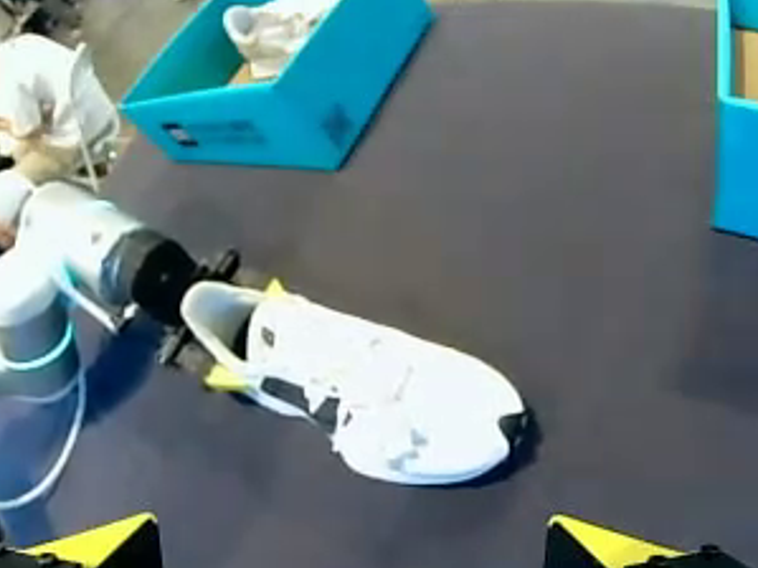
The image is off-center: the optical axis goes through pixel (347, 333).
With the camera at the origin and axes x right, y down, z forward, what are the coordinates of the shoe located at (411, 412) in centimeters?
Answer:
(3.8, 5.4, 35.6)
